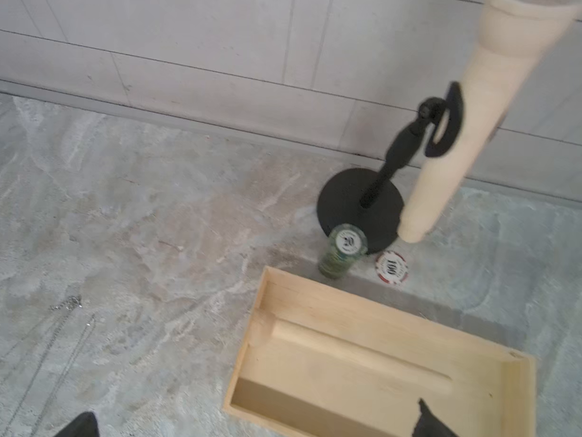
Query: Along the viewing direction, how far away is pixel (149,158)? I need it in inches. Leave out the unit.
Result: 17.5
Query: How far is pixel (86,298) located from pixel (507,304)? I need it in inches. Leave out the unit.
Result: 20.4
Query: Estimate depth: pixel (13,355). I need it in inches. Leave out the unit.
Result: 12.6
